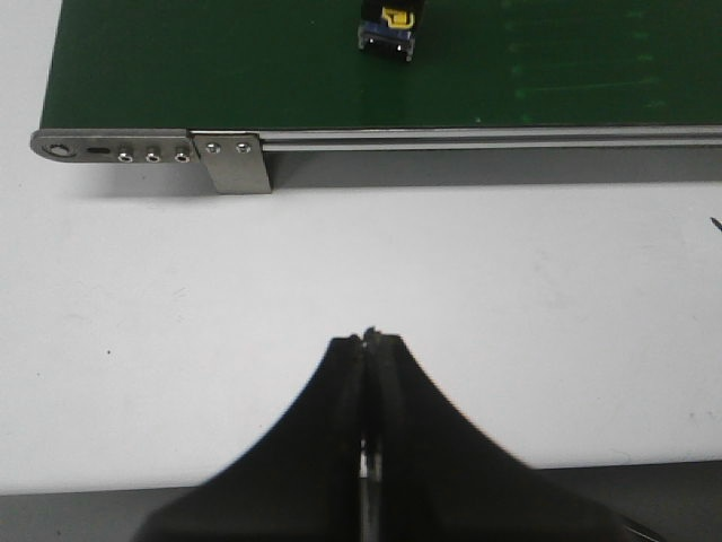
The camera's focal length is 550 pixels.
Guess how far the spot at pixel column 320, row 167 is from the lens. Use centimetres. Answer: 35.9
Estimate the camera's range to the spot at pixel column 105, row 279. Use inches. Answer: 12.9
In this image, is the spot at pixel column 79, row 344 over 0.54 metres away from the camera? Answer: No
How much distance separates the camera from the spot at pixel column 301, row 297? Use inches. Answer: 13.0
